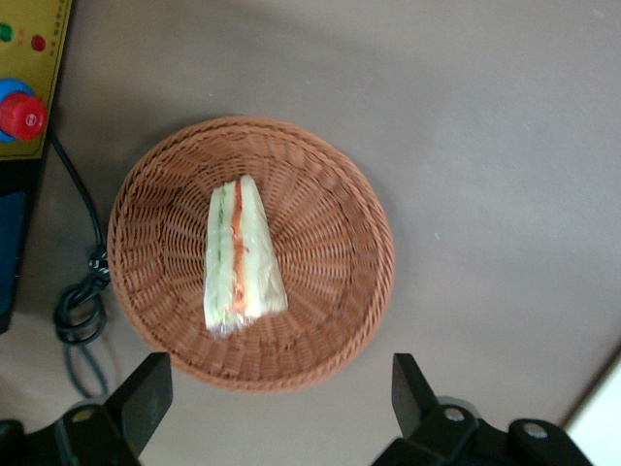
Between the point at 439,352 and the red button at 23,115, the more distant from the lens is the point at 439,352.
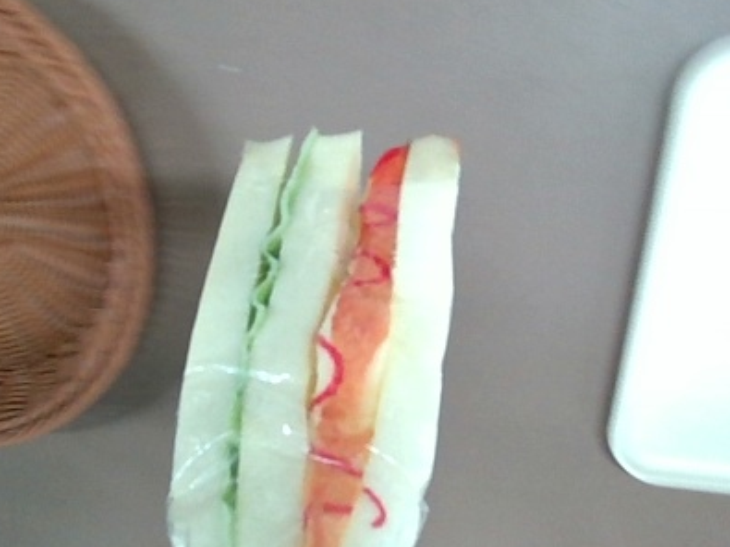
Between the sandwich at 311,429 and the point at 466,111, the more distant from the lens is the point at 466,111.
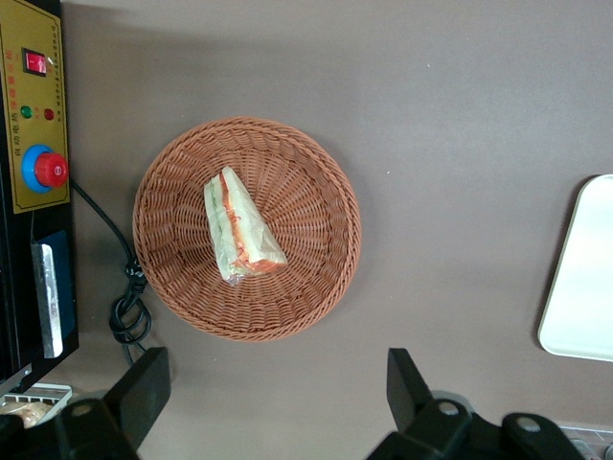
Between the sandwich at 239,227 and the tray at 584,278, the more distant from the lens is the tray.
